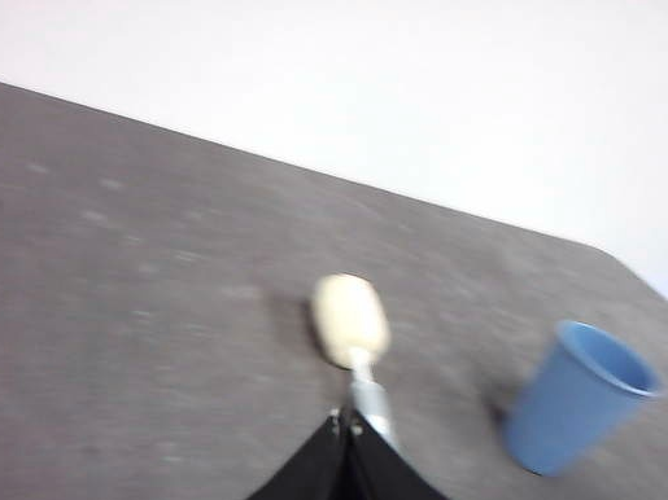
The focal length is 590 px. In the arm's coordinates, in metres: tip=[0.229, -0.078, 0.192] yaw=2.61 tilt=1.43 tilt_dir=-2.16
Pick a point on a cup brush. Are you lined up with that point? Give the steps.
Cup brush: pixel (356, 340)
Where the gripper would land if lowered vertically: below the picture
Error right in the picture ≈ 0.069 m
Error up in the picture ≈ 0.290 m
Picture right, in the arm's axes = (cos(yaw), sin(yaw)) = (cos(2.61), sin(2.61)) = (-0.862, 0.507)
Picture up, in the arm's axes = (-sin(yaw), cos(yaw)) = (-0.507, -0.862)
Move = error right × picture right + error up × picture up = 0.069 × (-0.862, 0.507) + 0.290 × (-0.507, -0.862) = (-0.207, -0.215) m
Goal = tip + move = (0.229, -0.078) + (-0.207, -0.215) = (0.022, -0.293) m
Distance to move = √((-0.207)² + (-0.215)²) = 0.298 m
Lined up (within 0.02 m)? 0.298 ≥ 0.02, so no
